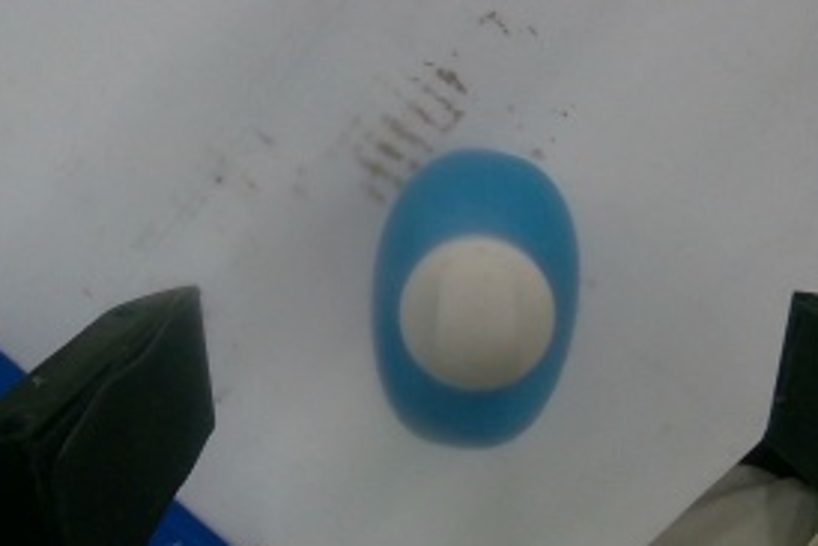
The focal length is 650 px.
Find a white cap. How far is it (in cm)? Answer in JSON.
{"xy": [479, 305], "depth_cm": 12.9}
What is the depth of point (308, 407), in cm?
34.0
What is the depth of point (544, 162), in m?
0.313
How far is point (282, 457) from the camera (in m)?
0.345
